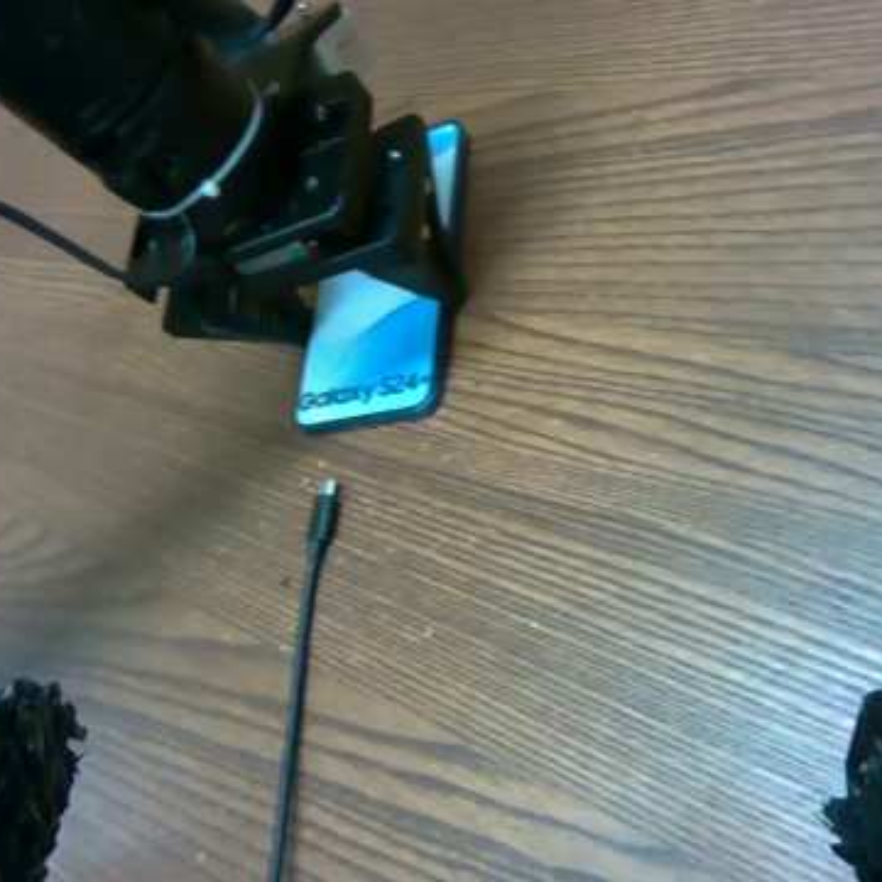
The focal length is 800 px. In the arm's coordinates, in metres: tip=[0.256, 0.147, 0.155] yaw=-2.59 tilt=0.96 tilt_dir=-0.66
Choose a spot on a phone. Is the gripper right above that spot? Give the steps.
Phone: pixel (373, 366)
Going straight down, the gripper lands at: (726, 782)
Error right in the picture: about -0.128 m
Error up in the picture: about 0.169 m
Picture right, in the arm's axes = (cos(yaw), sin(yaw)) = (cos(-2.59), sin(-2.59)) = (-0.852, -0.524)
Picture up, in the arm's axes = (-sin(yaw), cos(yaw)) = (0.524, -0.852)
Move = error right * picture right + error up * picture up = -0.128 * (-0.852, -0.524) + 0.169 * (0.524, -0.852) = (0.198, -0.077) m
Goal = tip + move = (0.256, 0.147) + (0.198, -0.077) = (0.454, 0.070) m
Length of the move = sqrt(0.198^2 + (-0.077)^2) = 0.212 m
Lined up (within 0.02 m)? 0.212 >= 0.02, so no
